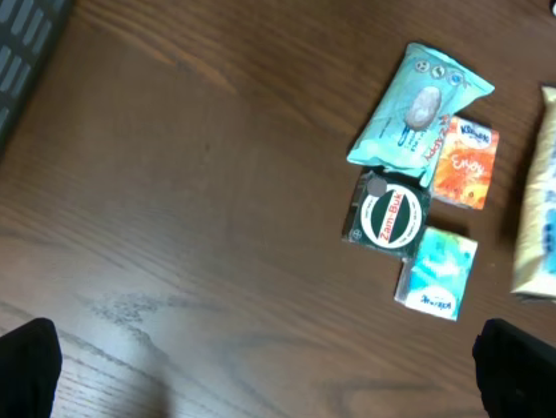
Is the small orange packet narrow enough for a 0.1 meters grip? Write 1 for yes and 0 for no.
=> 1
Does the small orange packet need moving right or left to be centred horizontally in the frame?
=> Left
